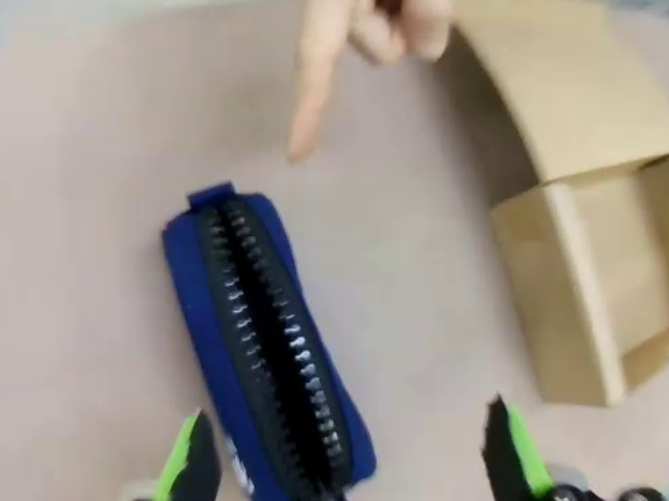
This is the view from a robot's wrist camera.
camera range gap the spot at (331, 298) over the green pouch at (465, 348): not in the image
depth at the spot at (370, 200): 15.9 in
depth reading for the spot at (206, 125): 14.8 in
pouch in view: yes
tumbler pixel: not found
